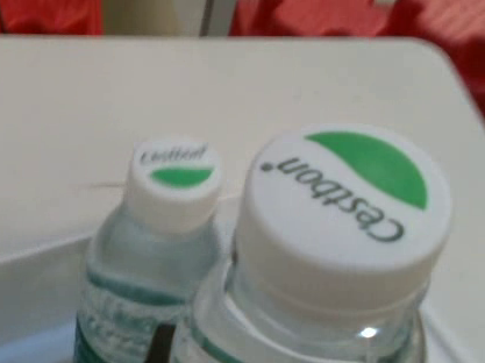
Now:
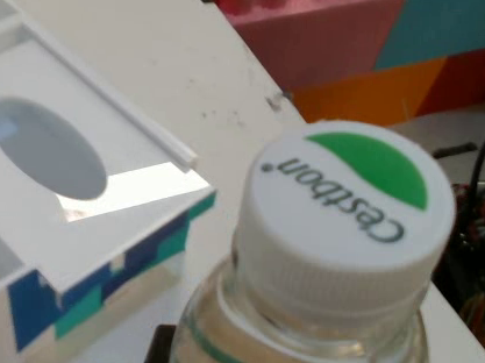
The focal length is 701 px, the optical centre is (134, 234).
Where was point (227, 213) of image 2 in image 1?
out of view
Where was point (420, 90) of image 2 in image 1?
out of view
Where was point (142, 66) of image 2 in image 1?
[449, 278]
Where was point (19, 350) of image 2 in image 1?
out of view
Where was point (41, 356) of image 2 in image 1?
out of view
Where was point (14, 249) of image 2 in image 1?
out of view
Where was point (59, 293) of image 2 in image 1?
out of view
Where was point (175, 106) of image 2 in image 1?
out of view
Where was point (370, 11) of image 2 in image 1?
out of view
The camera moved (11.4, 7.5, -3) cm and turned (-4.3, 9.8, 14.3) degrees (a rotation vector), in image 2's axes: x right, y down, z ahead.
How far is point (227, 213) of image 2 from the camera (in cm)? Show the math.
In image 1: out of view, so can't triangulate
Depth ≈ 43.8 cm
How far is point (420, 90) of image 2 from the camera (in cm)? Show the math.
In image 1: out of view, so can't triangulate
Depth ≈ 124.2 cm
